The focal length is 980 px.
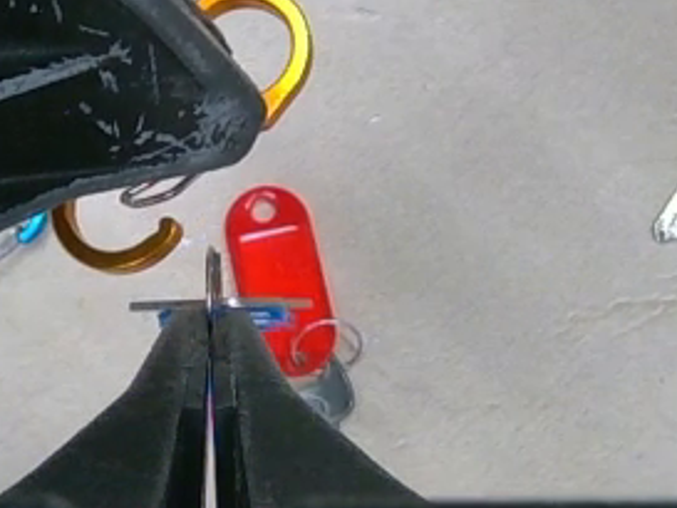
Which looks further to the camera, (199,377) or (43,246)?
(43,246)

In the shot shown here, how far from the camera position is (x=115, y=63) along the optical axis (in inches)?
4.42

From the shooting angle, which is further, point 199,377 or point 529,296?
point 529,296

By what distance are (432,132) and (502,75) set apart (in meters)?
0.023

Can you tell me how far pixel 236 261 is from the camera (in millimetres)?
247

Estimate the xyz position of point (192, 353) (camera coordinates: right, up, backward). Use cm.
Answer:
(-1.8, -1.2, -12.1)

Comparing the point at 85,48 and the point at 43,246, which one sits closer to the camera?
the point at 85,48

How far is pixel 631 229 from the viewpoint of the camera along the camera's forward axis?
25.2cm

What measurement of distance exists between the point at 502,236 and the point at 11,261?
127 mm

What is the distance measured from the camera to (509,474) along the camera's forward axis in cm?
24.6

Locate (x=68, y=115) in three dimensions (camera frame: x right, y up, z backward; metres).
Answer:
(-0.033, 0.017, -0.115)

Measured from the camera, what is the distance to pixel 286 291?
24.6cm

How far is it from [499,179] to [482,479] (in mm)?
75

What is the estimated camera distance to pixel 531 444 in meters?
0.247

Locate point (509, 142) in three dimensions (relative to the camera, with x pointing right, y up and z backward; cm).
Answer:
(4.3, 2.8, -25.3)

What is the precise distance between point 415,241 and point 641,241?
55 mm

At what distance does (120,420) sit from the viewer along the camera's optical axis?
3.82 inches

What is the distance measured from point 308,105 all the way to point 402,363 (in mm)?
70

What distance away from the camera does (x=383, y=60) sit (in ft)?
0.836

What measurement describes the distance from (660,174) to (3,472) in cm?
18.3

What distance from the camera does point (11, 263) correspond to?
250 millimetres
